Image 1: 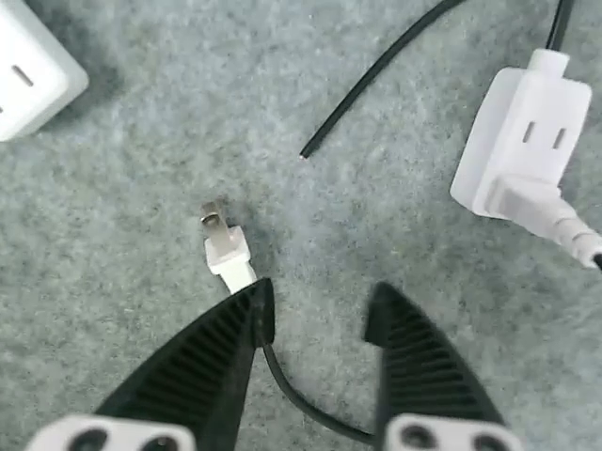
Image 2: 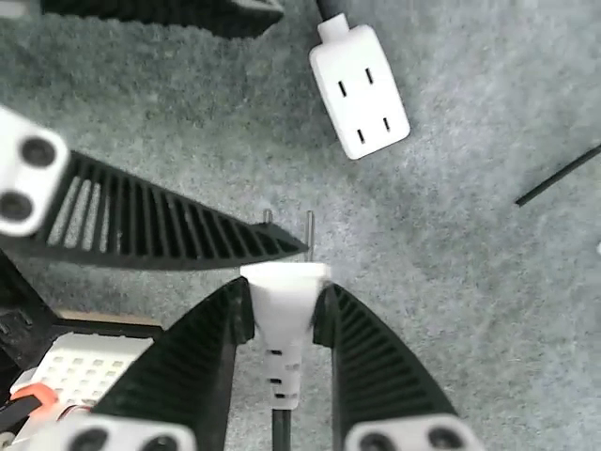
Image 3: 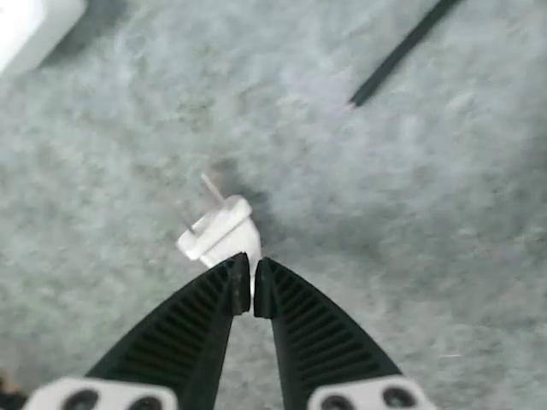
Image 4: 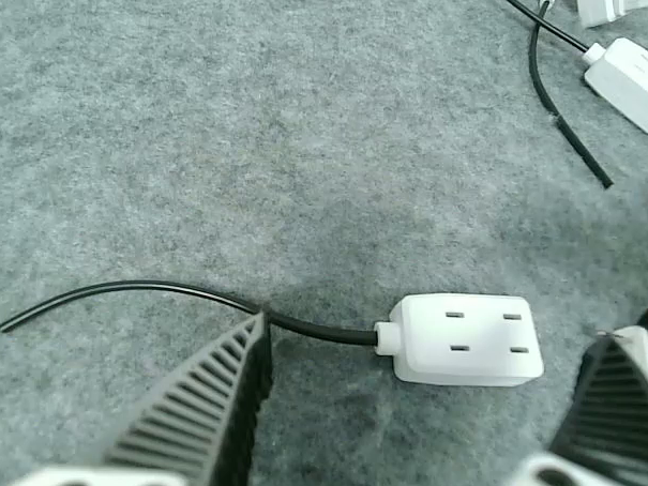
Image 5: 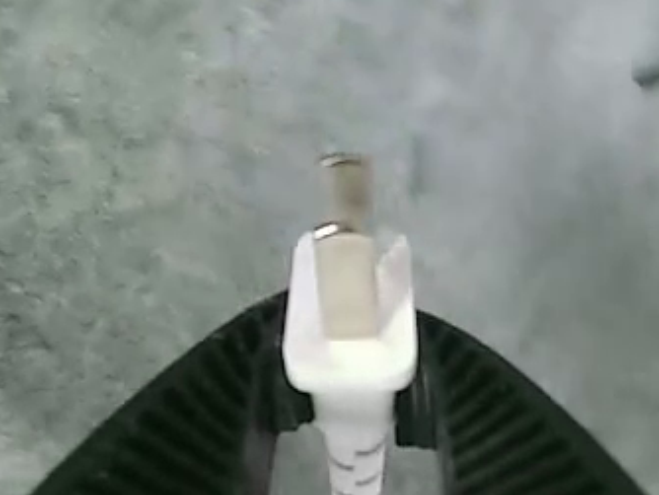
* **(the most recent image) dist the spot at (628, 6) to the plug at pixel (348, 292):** 12 cm
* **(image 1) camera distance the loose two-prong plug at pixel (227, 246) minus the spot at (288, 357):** -4 cm
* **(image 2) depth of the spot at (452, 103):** 20 cm
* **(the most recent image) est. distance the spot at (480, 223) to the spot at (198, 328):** 8 cm
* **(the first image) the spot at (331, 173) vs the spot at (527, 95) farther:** the spot at (331, 173)
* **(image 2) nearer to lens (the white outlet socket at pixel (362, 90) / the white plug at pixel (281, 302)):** the white plug
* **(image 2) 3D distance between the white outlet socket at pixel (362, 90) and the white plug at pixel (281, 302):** 10 cm
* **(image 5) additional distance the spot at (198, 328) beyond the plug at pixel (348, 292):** 14 cm
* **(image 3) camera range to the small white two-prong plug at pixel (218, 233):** 12 cm
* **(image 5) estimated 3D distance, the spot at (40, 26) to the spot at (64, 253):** 6 cm
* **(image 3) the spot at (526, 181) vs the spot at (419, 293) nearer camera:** the spot at (526, 181)
